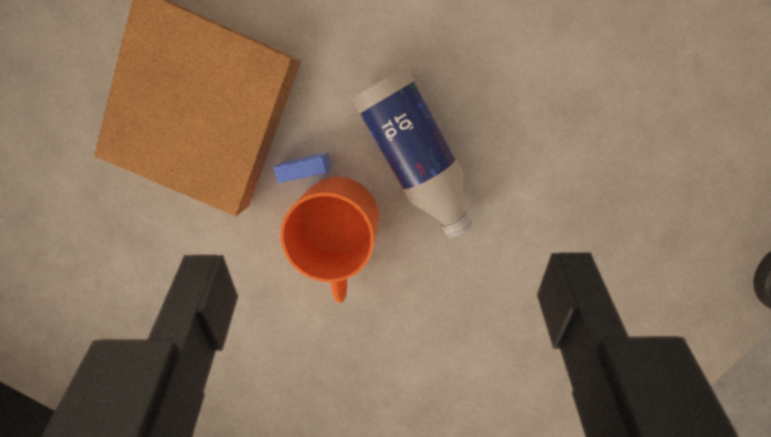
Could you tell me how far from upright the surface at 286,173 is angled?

90°

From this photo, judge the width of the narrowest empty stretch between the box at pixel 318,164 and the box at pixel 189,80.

1.7 cm

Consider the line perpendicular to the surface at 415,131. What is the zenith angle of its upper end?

20°

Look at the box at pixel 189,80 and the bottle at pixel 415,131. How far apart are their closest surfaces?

6.6 cm

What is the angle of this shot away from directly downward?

17°

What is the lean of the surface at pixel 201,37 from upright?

90°

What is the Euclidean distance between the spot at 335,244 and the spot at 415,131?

16.9 cm

